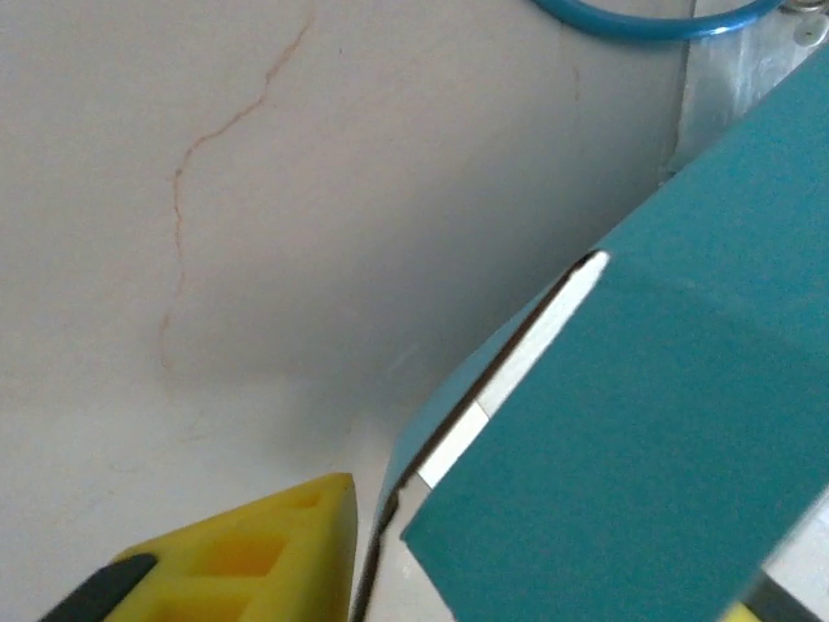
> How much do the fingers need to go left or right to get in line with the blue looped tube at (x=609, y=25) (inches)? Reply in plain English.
Compared with the fingertips, the blue looped tube at (x=609, y=25) sits off to the side by 3 inches right.
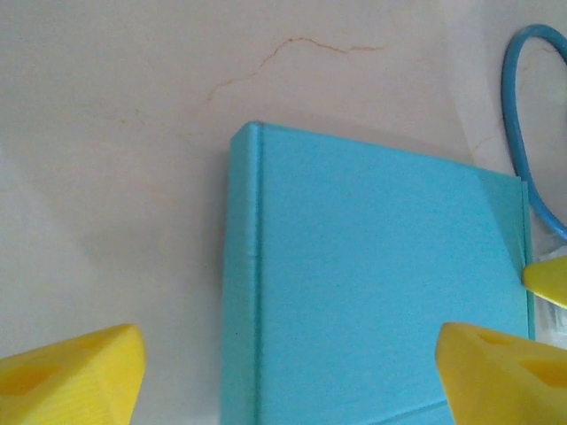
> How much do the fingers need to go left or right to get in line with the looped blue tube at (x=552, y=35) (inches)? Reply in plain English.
Compared with the fingertips, the looped blue tube at (x=552, y=35) sits off to the side by 9 inches right.
